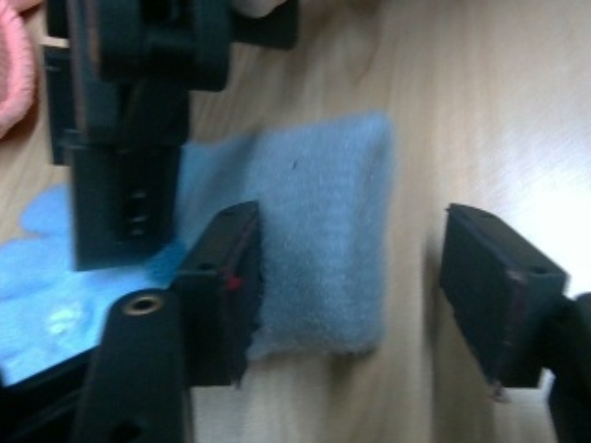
depth reading for the surface at (455, 58) (mm) ... 137
depth reading for the surface at (89, 335) (mm) ... 102
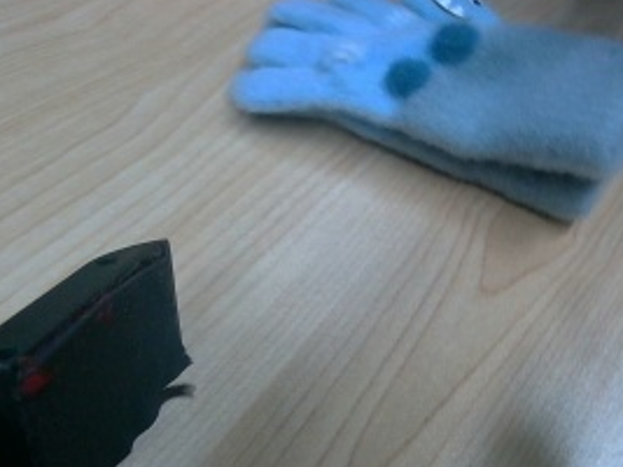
depth reading for the surface at (155, 17) (mm) ... 211
depth reading for the surface at (271, 391) (mm) ... 118
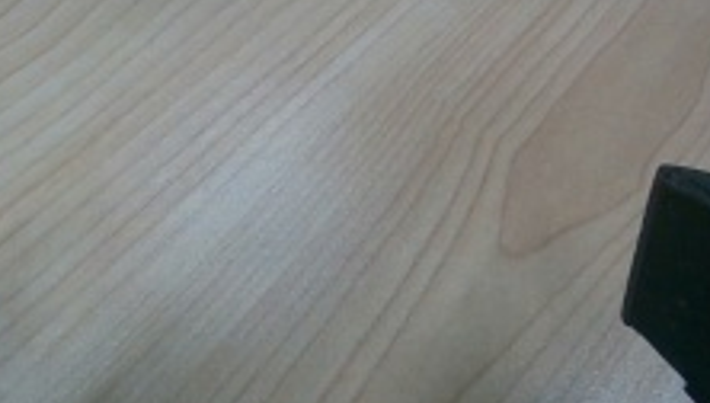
depth reading for the surface at (513, 353) (mm) ... 125
depth reading for the surface at (27, 267) (mm) ... 121
